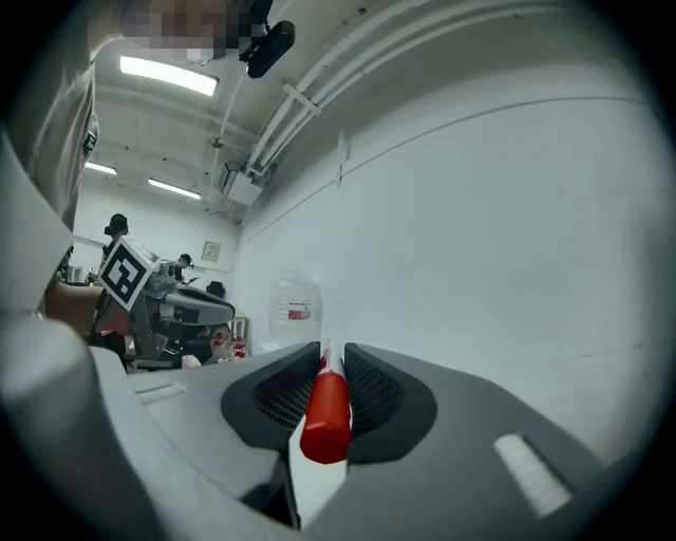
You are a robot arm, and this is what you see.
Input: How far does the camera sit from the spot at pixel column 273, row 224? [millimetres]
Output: Roughly 2005 mm from the viewpoint.
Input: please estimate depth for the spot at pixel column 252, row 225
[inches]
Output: It's roughly 115.9 in from the lens.
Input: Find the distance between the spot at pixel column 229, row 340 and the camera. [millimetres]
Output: 1672 mm, roughly.
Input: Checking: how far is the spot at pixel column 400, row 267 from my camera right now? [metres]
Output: Maybe 0.680 m.
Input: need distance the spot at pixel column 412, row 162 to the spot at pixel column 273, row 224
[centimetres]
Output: Just about 180.9 cm.
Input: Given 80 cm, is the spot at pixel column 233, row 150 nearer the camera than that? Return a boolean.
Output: false
